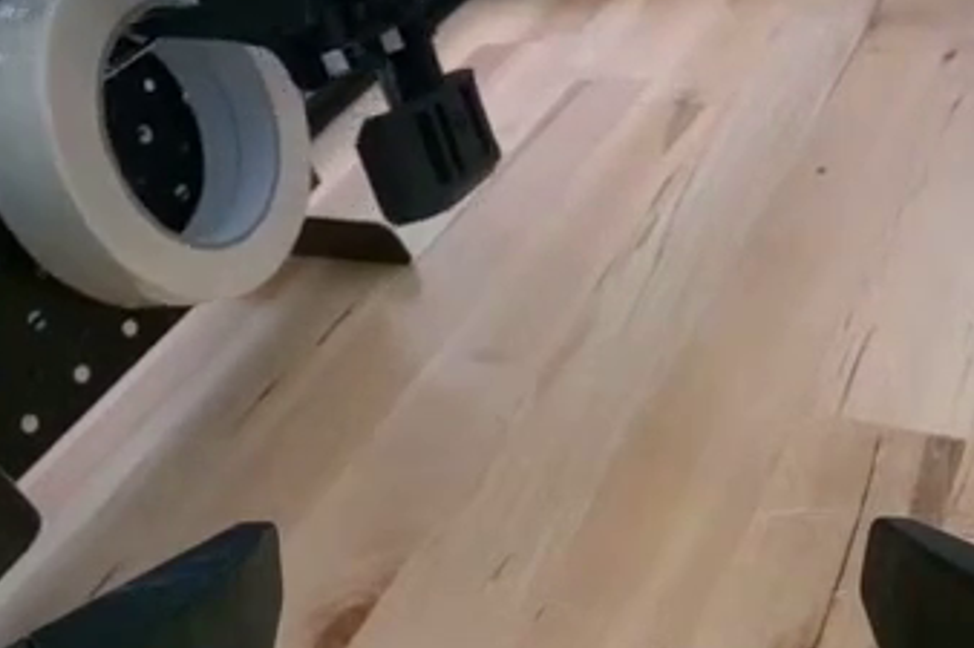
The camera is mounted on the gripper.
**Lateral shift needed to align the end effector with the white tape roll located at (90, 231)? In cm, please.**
13.3 left

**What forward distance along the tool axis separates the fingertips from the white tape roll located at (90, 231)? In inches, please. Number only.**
7.3

